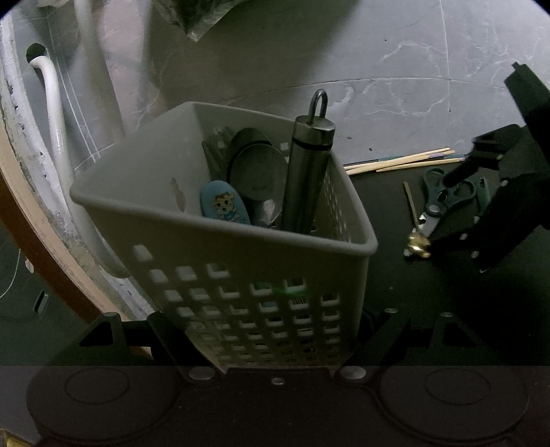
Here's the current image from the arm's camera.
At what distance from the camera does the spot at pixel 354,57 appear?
272 mm or so.
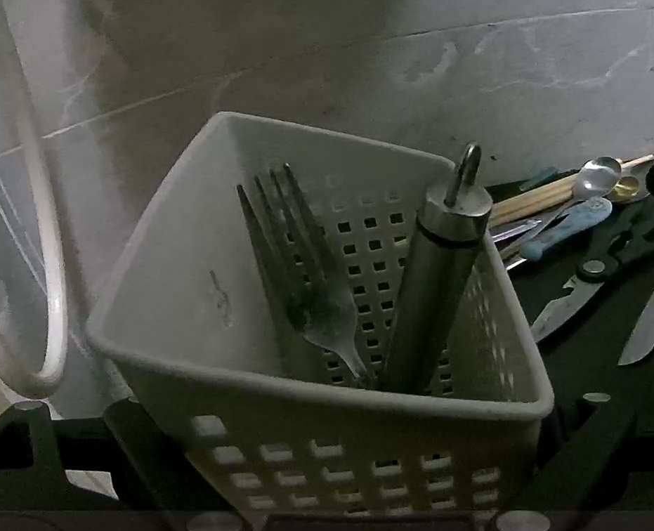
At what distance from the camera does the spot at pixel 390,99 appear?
378 mm or so.
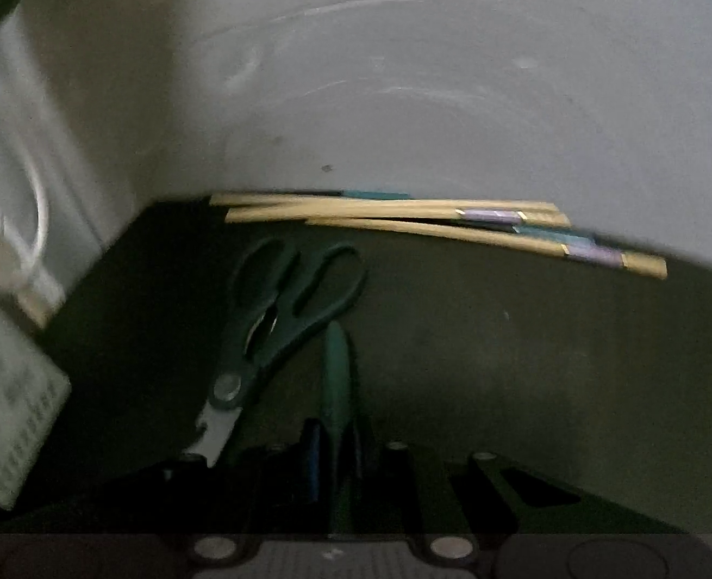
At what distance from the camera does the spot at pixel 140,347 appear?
244 mm or so.
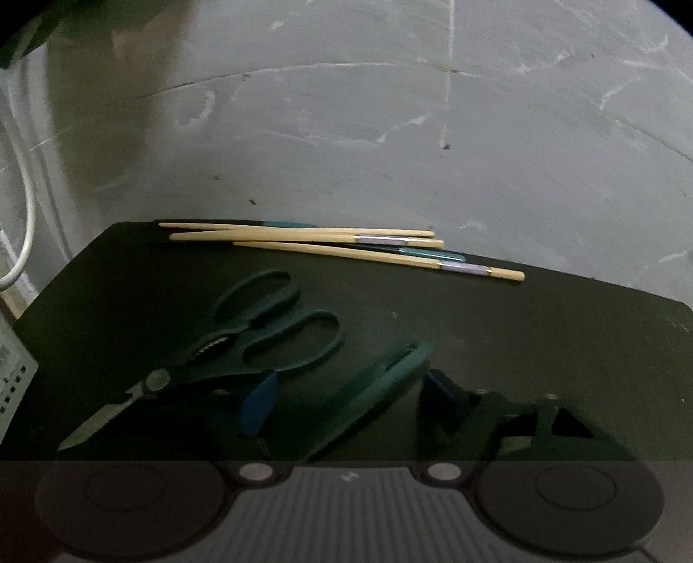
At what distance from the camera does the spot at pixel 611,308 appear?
178 mm or so.
